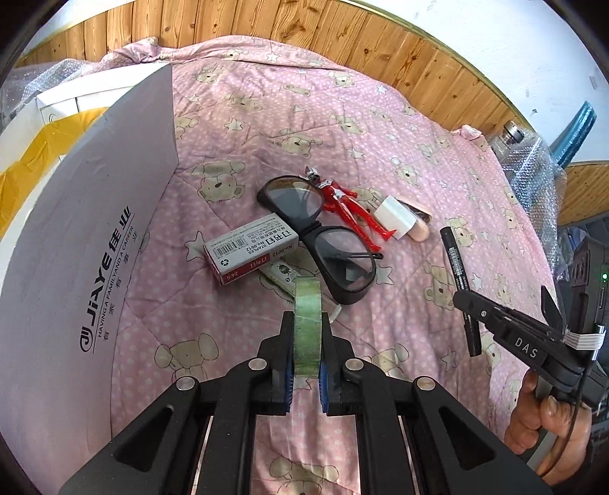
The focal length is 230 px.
sensor-to-surface at (130,391) distance (millimetres) ... 118
distance between the surface at (381,256) and the surface at (130,391) (millimetres) ... 251
the surface at (308,358) depth (from camera) (millimetres) ... 83
estimated depth of the surface at (381,256) (millimetres) ... 219
range to the surface at (169,297) (millimetres) ... 161
point-to-point distance the surface at (486,321)–the surface at (433,215) (millimetres) ... 189
viewer distance to the surface at (309,449) (millimetres) ... 136
spatial distance the surface at (309,449) to the surface at (308,358) (millimetres) ... 121
